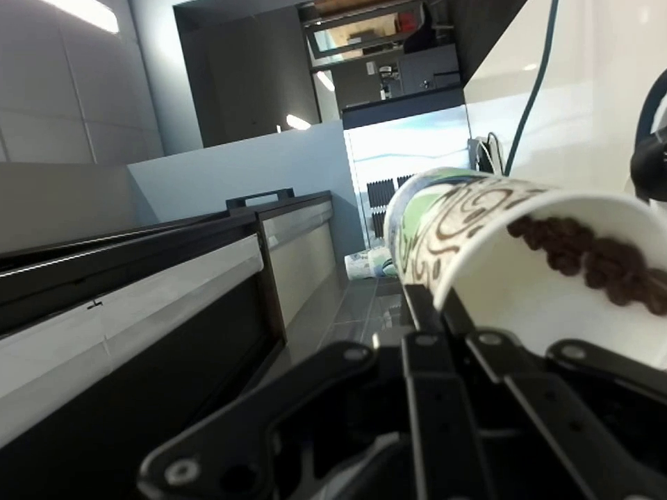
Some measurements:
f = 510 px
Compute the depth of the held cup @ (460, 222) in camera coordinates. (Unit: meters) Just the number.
0.166

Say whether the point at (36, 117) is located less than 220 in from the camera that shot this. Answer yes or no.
yes

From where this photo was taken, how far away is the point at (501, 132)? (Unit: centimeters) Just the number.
133.0

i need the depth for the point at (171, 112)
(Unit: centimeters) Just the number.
402.2

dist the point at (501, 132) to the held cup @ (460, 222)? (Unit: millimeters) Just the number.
1267

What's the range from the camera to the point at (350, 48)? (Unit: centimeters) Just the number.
635.5

